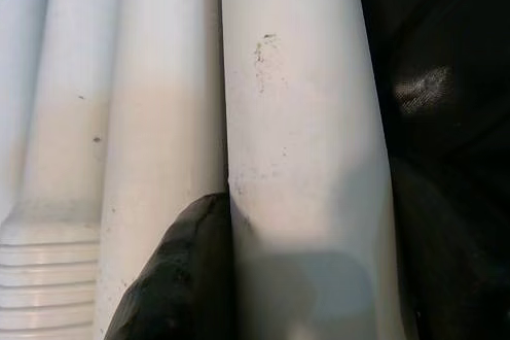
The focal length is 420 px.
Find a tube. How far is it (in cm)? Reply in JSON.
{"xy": [310, 185], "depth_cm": 8.4}
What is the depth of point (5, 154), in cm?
13.2
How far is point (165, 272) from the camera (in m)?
0.066
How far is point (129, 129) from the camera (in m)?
0.106
